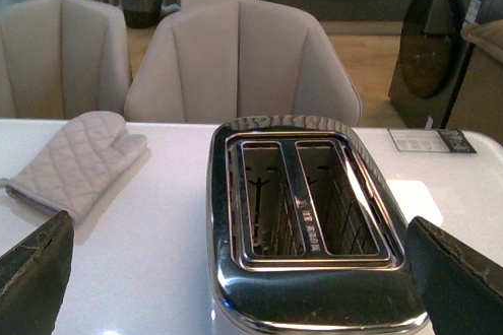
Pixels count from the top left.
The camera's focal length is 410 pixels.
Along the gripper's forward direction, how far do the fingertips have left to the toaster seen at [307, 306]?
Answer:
0.09 metres.
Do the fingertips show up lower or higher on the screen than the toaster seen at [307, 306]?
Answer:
Higher.
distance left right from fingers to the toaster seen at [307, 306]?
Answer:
0.06 metres to the right.
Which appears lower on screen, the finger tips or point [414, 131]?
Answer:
The finger tips.
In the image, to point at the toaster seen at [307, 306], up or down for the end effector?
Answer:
Down.
